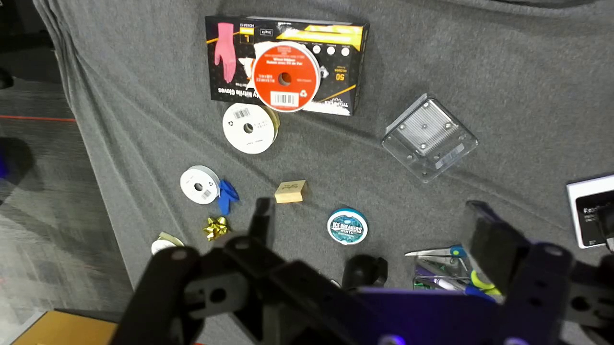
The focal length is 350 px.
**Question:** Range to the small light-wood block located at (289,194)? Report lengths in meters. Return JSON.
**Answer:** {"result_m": 0.649}

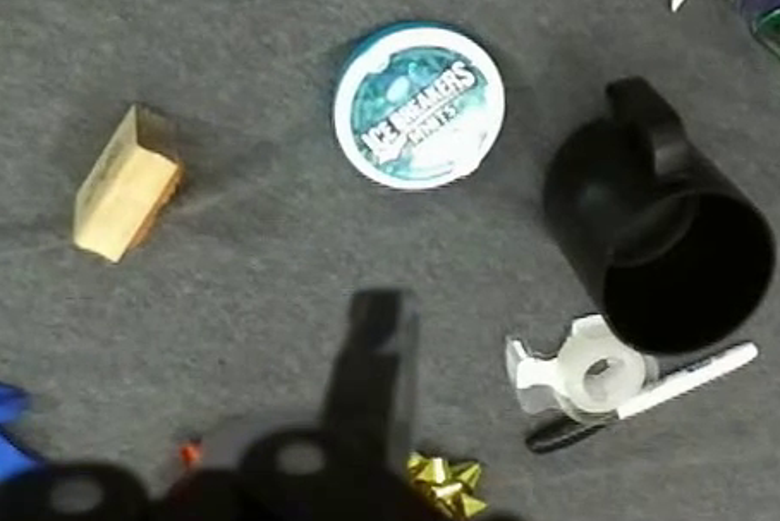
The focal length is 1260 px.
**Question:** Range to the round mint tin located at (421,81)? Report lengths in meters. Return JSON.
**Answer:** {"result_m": 0.562}

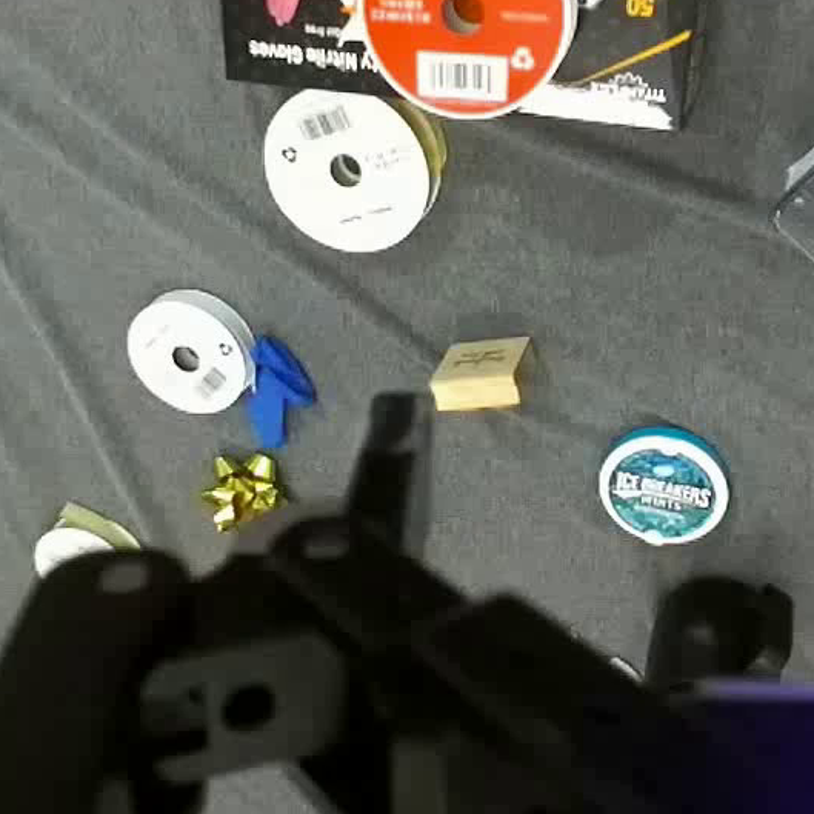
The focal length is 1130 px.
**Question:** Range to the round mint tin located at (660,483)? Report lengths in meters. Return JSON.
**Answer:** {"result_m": 0.690}

